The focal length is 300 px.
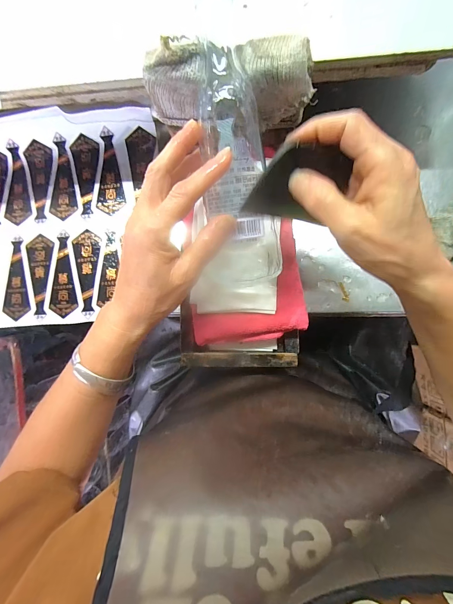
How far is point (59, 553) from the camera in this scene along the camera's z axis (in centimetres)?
17.4

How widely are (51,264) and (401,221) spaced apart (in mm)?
383

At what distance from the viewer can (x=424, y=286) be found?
195mm

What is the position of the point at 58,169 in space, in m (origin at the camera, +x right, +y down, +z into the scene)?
(-0.222, -0.174, 0.391)

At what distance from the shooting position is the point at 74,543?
179 mm

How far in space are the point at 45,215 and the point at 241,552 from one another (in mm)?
415

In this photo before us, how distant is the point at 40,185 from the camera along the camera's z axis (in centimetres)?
39.0

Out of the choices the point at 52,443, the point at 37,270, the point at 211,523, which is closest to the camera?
the point at 211,523

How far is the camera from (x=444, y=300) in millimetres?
197

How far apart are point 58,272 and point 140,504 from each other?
0.300 metres

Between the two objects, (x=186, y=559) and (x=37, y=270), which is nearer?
(x=186, y=559)

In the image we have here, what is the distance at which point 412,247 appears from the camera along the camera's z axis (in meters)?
0.185

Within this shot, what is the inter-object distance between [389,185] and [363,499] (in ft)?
0.627

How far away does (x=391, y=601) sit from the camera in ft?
0.449

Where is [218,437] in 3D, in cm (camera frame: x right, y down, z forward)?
(-0.6, 10.0, 21.9)

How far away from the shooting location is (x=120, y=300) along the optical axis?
235mm

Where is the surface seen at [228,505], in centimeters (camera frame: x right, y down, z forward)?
(0.1, 12.2, 17.8)

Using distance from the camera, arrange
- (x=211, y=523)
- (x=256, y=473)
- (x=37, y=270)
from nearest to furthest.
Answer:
1. (x=211, y=523)
2. (x=256, y=473)
3. (x=37, y=270)

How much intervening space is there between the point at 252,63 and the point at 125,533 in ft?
1.035

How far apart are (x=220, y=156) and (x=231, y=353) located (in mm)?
182

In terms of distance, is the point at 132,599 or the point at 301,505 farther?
the point at 301,505

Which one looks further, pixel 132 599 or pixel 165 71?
pixel 165 71

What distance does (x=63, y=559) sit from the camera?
0.170 meters
